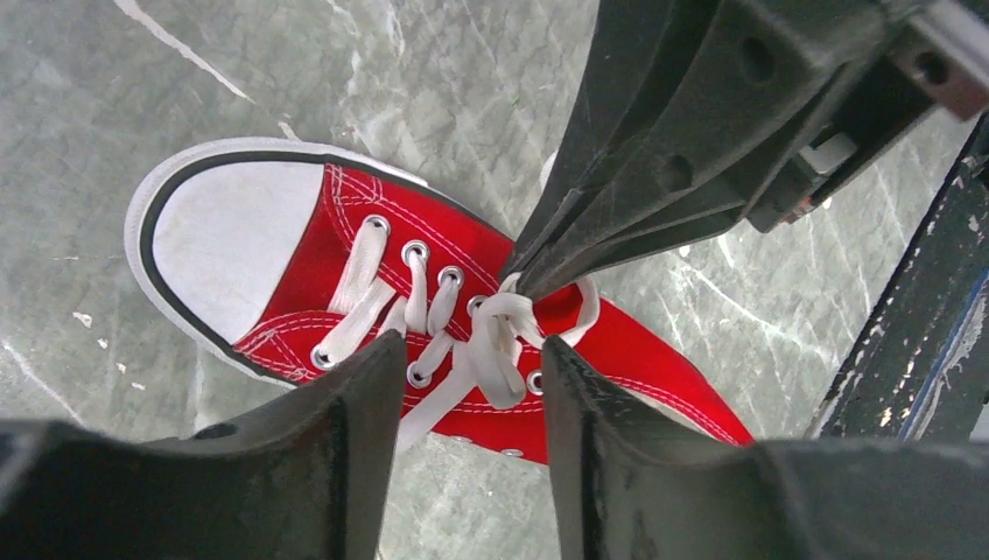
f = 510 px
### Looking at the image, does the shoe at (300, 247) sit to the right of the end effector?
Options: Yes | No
No

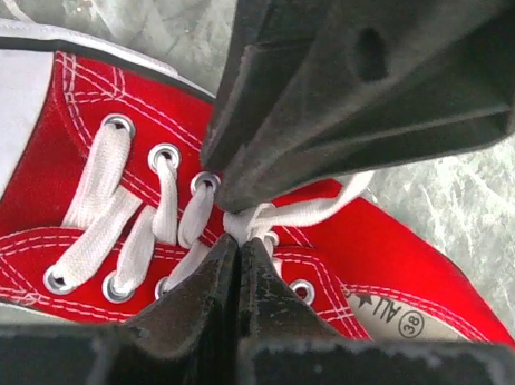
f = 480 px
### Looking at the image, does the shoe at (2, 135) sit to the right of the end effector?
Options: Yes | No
No

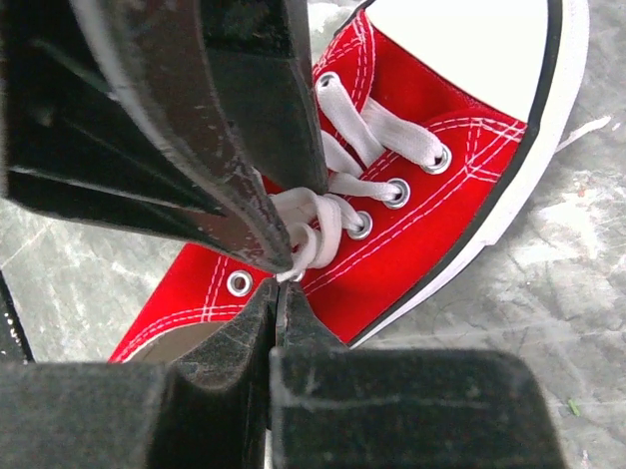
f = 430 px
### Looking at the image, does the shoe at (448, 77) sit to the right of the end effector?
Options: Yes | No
Yes

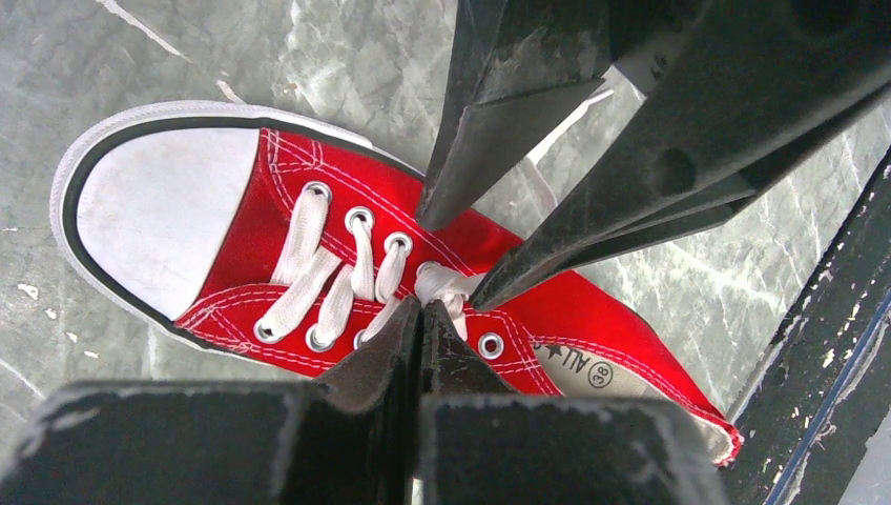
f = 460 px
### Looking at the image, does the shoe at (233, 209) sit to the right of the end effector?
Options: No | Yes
No

